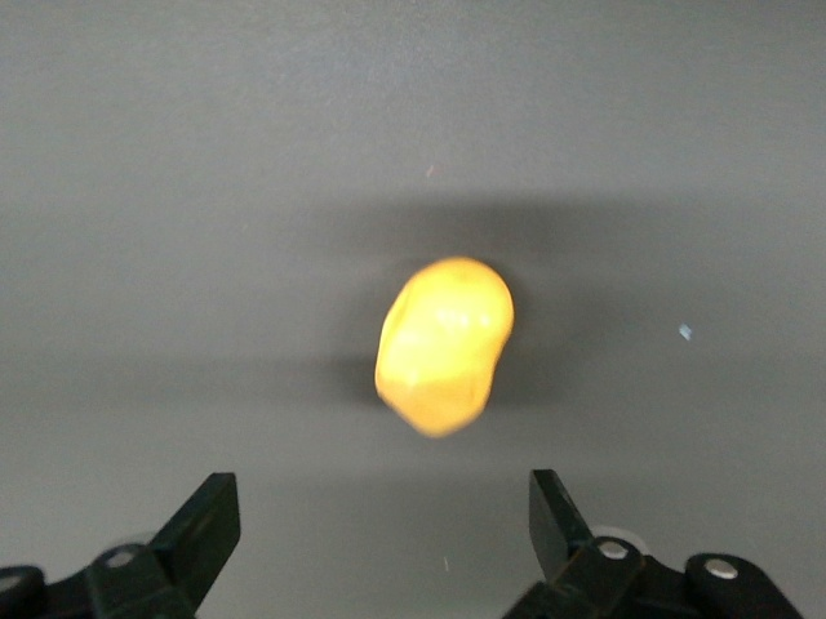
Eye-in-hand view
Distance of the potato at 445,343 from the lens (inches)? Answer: About 9 in
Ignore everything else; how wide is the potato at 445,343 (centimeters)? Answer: About 6 cm
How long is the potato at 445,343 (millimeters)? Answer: About 89 mm
